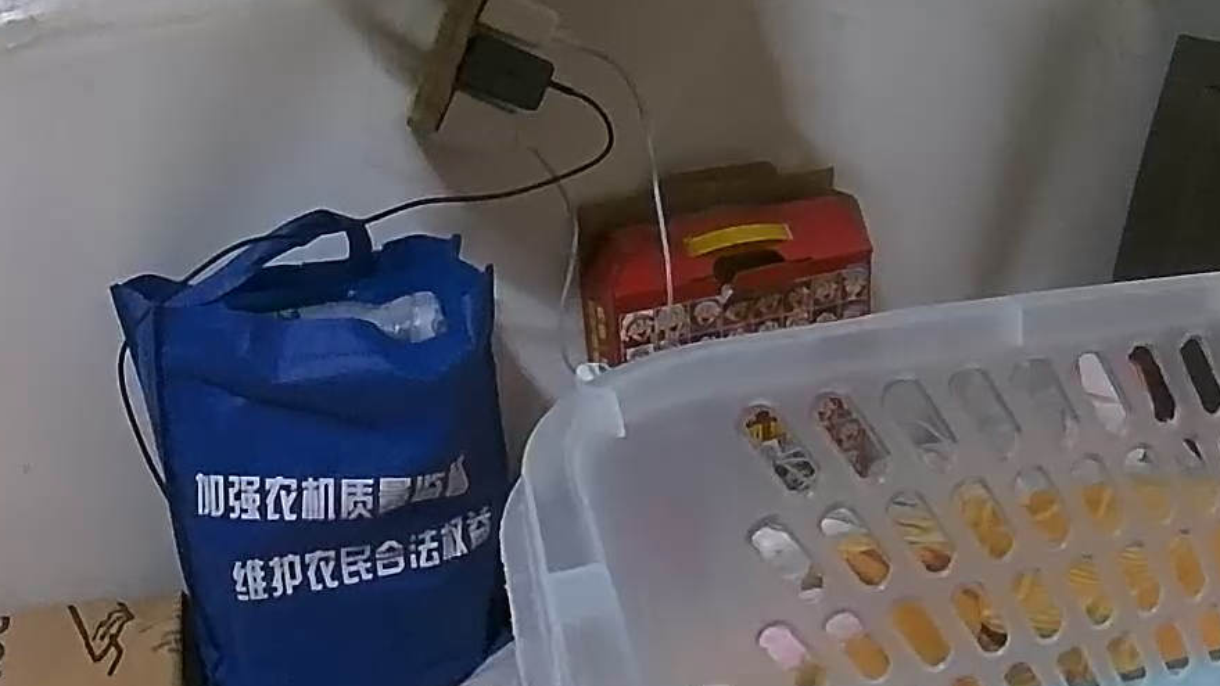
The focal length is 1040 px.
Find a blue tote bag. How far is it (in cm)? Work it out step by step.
Position in the image: (343, 525)
Edges: (168, 508), (505, 439)
Apparent size = √((505 − 168)² + (508 − 439)²) = 344 px
True size ≈ 24.4 cm
Distance = focal length × true size ÷ apparent size = 1040 × 24.4 ÷ 344 = 73.8 cm
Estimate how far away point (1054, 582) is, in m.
0.230
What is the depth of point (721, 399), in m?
0.209
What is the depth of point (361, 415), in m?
0.662
